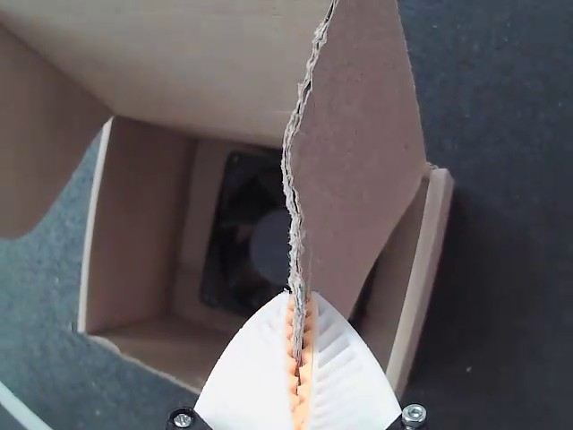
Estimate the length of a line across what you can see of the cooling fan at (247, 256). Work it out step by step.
True size ≈ 10.1 cm
Edges: (239, 313), (264, 153)
Apparent size = √((264 − 239)² + (313 − 153)²) = 162 px
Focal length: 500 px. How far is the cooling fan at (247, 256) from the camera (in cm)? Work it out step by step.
Depth = focal length × true size / apparent size = 500 × 10.1 / 162 = 31.2 cm
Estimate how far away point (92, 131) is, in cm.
24.1
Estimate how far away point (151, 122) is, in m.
0.279
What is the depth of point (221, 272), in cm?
31.2
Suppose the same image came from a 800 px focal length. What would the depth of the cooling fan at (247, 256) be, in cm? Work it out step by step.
Depth = focal length × true size / apparent size = 800 × 10.1 / 162 = 49.9 cm
